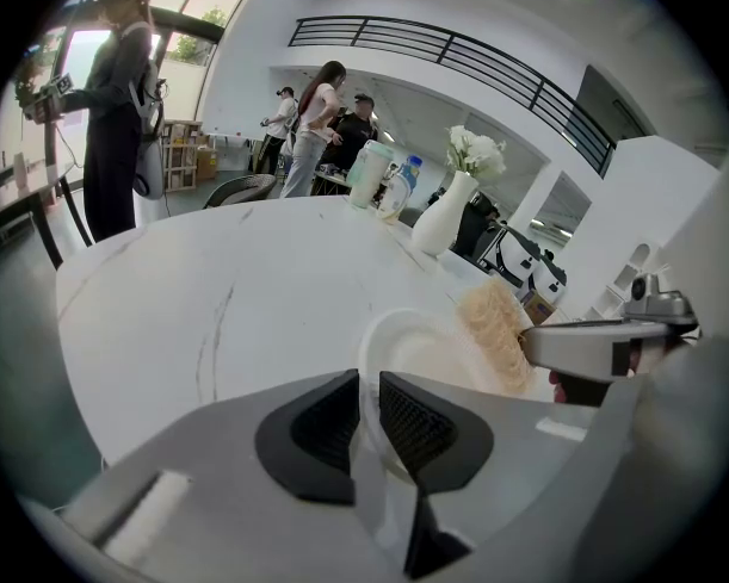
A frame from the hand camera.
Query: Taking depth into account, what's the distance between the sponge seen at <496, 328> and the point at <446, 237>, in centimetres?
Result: 35.3 cm
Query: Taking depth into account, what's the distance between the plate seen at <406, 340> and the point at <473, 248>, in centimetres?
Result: 175.3 cm
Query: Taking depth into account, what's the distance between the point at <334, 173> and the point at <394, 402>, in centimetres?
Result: 182.5 cm
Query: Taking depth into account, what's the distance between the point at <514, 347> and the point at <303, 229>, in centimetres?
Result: 29.1 cm
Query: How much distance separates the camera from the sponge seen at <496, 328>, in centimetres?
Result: 10.1 cm
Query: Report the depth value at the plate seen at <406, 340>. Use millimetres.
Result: 166 mm
